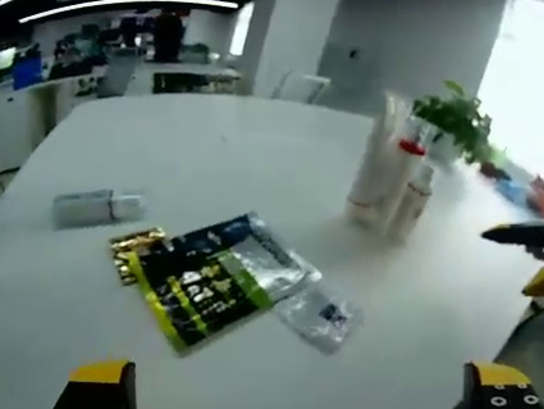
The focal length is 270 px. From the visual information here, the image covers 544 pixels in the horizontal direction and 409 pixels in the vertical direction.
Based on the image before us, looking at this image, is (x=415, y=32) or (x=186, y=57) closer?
(x=415, y=32)

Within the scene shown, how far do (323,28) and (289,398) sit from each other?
10.930 ft

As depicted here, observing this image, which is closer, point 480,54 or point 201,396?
point 201,396

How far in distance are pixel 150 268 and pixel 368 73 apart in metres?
3.478

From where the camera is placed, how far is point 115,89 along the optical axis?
63.75 inches

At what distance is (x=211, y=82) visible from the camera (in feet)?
10.407

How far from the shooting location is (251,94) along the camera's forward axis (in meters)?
2.822

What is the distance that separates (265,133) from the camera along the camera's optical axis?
66.9 cm

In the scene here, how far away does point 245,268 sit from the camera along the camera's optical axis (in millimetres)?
255

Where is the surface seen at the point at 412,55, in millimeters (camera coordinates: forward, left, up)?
(2409, -1483, 1726)

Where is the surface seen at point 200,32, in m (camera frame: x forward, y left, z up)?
(4.127, 1.363, 3.157)

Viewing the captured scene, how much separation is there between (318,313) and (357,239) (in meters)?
0.148

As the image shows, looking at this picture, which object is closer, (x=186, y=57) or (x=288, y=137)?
(x=288, y=137)

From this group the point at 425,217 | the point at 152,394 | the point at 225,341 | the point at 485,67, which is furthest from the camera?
the point at 485,67

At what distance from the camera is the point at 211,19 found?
4.091 metres

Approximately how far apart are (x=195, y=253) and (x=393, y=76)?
3212mm

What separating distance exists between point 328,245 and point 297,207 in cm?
8.6

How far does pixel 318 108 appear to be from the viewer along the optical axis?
122.7cm

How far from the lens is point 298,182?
0.452m

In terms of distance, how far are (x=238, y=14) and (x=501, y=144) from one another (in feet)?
15.365

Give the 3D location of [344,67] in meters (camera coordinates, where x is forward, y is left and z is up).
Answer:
(3.267, -0.924, 1.891)

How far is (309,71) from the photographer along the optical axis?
290.7 cm

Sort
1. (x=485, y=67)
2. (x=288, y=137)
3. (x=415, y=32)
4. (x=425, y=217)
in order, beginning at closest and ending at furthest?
(x=425, y=217) < (x=288, y=137) < (x=485, y=67) < (x=415, y=32)
